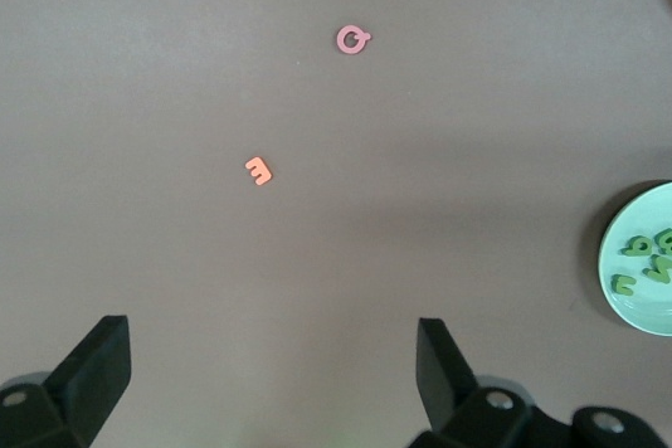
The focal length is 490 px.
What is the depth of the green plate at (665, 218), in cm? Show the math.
True size: about 17.8 cm
Edge pixels: (650, 190), (650, 332)
Size in pixels = 332 - 190 = 142 px
Distance from the camera = focal length * true size / size in pixels = 490 * 17.8 / 142 = 61.4 cm
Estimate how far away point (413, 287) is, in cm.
62.6
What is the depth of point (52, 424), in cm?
9.7
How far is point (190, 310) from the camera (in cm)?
63.9
